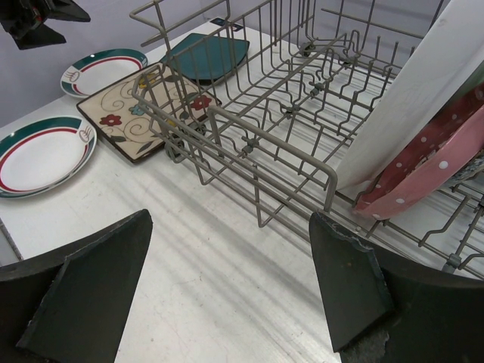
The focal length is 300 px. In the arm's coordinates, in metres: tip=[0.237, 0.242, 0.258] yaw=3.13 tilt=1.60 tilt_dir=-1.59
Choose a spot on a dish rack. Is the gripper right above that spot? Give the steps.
Dish rack: pixel (298, 100)
Going straight down, the gripper lands at: (254, 340)
Error right in the image ≈ 0.092 m
Error up in the image ≈ 0.383 m
Image right, in the arm's axes = (cos(yaw), sin(yaw)) = (cos(3.13), sin(3.13)) = (-1.000, 0.012)
Image up, in the arm's axes = (-sin(yaw), cos(yaw)) = (-0.012, -1.000)
Move = error right × image right + error up × image up = 0.092 × (-1.000, 0.012) + 0.383 × (-0.012, -1.000) = (-0.097, -0.382) m
Target = tip + move = (0.237, 0.242) + (-0.097, -0.382) = (0.140, -0.140) m
Length of the move = √((-0.097)² + (-0.382)²) = 0.394 m
Lined up (within 0.02 m)? 0.394 ≥ 0.02, so no
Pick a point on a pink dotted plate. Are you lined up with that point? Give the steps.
Pink dotted plate: pixel (449, 141)
Going straight down, the gripper lands at: (254, 340)
Error right in the image ≈ 0.172 m
Error up in the image ≈ 0.098 m
Image right, in the arm's axes = (cos(yaw), sin(yaw)) = (cos(3.13), sin(3.13)) = (-1.000, 0.012)
Image up, in the arm's axes = (-sin(yaw), cos(yaw)) = (-0.012, -1.000)
Move = error right × image right + error up × image up = 0.172 × (-1.000, 0.012) + 0.098 × (-0.012, -1.000) = (-0.173, -0.096) m
Target = tip + move = (0.237, 0.242) + (-0.173, -0.096) = (0.064, 0.146) m
Length of the move = √((-0.173)² + (-0.096)²) = 0.198 m
Lined up (within 0.02 m)? 0.198 ≥ 0.02, so no
